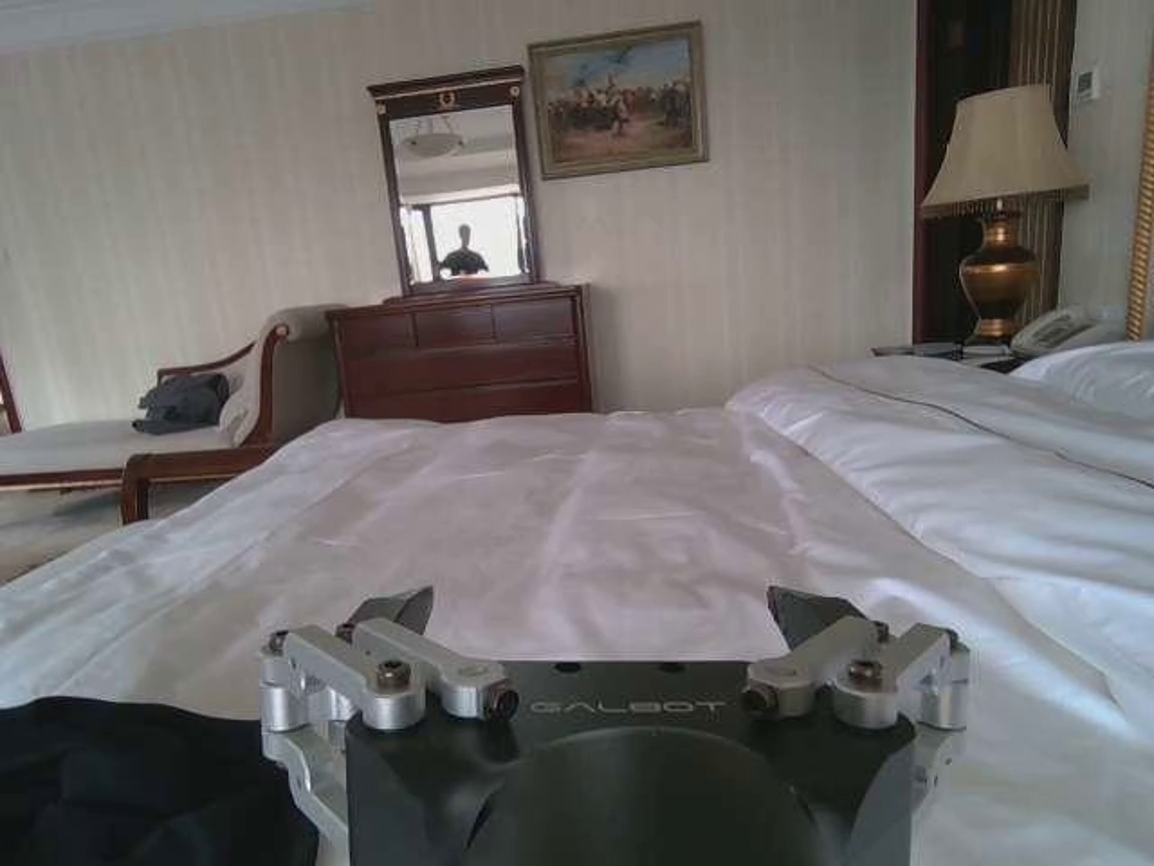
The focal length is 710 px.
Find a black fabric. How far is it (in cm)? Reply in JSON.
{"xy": [186, 401], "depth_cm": 325.6}
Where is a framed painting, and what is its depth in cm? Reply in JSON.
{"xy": [619, 98], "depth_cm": 328.9}
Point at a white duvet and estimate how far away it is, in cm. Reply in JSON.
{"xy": [931, 491], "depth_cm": 77.0}
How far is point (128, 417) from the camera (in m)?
3.878
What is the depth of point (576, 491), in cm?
102.2
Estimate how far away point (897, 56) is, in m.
3.154
